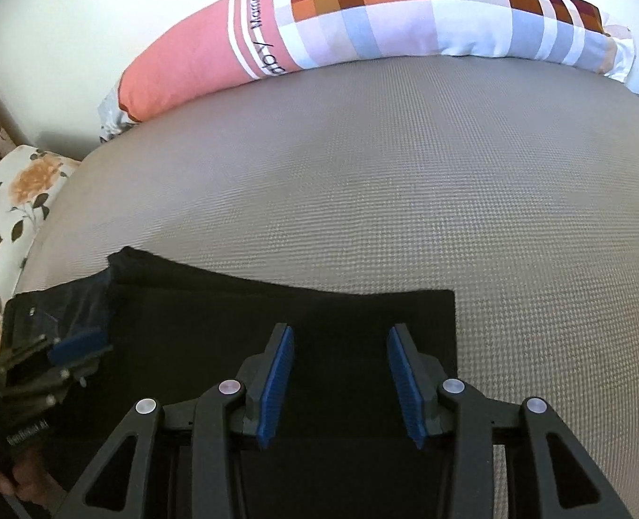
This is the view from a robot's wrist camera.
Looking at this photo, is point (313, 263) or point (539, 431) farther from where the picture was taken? It would be point (313, 263).
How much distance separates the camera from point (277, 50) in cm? I'd estimate 31.5cm.
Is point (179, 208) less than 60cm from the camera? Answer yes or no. Yes.
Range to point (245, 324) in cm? Looks like 16.4cm.
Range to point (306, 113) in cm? 28.6cm from the camera.
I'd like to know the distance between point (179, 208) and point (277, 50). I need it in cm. Looks like 25.0cm.
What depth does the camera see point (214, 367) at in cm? Estimated at 15.6cm.
